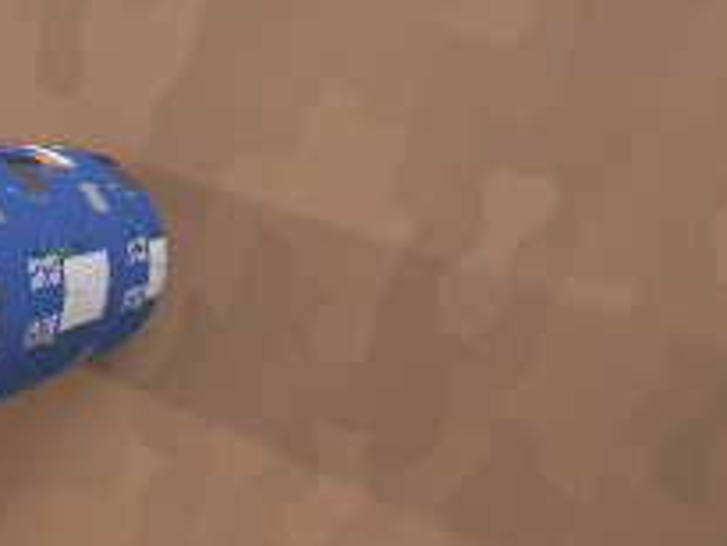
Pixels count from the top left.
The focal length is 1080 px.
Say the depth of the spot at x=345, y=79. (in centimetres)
25.7 cm
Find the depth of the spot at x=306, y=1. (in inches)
10.1 in
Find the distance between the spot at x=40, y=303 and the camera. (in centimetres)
18.5 cm
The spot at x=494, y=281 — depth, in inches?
10.1 in
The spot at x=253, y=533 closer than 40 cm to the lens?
yes
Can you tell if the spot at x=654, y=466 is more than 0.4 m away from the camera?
no
